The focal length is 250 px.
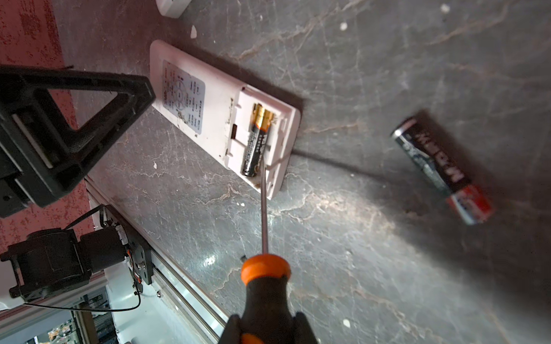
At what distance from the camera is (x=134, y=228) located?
408 millimetres

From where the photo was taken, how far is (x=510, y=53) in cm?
8.6

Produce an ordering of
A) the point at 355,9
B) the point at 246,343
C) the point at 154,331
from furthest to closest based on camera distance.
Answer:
the point at 154,331
the point at 355,9
the point at 246,343

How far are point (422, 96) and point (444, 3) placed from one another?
0.03m

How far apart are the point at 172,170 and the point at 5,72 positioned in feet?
0.53

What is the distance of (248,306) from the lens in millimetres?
83

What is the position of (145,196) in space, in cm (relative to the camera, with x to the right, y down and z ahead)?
(-18.2, 3.2, 34.0)

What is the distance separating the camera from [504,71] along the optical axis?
8.7cm

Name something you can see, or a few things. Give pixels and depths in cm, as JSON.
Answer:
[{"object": "screwdriver", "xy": [263, 278], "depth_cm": 9.0}]

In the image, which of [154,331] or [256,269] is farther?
[154,331]

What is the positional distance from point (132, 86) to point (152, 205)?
21.3 cm

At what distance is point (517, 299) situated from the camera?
0.09 metres

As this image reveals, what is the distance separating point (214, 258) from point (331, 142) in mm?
169

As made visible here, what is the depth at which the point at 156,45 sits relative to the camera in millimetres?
206

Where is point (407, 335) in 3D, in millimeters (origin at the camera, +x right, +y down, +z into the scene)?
(65, 76, 124)

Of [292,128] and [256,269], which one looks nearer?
[256,269]

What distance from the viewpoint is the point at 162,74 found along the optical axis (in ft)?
0.67

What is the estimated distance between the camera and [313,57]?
132 millimetres
